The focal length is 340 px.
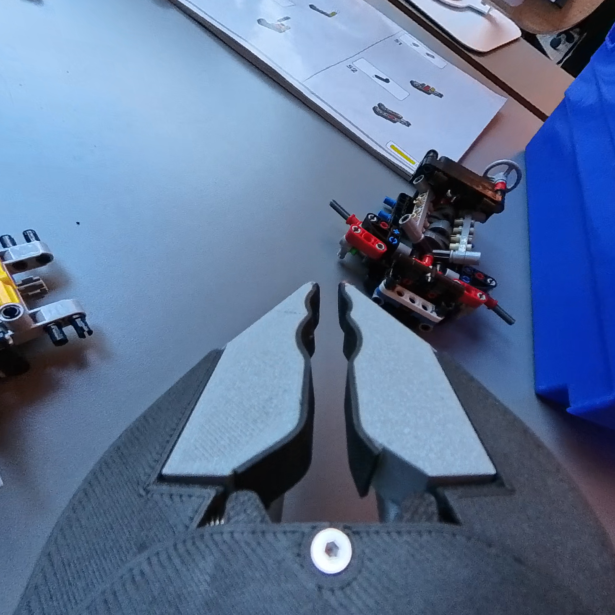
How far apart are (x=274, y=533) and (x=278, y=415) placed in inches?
1.06

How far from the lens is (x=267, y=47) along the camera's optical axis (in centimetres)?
28.0

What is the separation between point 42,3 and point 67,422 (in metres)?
0.281

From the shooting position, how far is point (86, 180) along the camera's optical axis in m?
0.191

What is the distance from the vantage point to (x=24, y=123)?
0.198 m

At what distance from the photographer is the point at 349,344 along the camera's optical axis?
115 mm

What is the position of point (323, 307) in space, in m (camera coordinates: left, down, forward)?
(-0.011, 0.001, 0.190)

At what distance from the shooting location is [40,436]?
133 millimetres

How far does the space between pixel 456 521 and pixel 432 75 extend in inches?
15.74

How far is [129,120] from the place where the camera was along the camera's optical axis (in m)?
0.218

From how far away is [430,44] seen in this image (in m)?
0.377

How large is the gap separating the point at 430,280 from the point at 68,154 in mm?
205

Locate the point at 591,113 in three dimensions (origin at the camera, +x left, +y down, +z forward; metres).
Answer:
(-0.209, -0.140, 0.236)

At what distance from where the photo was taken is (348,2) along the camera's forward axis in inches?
14.00

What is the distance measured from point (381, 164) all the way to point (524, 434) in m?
0.236

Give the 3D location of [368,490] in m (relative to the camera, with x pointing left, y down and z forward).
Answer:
(-0.027, 0.078, 0.140)

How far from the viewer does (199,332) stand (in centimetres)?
16.6
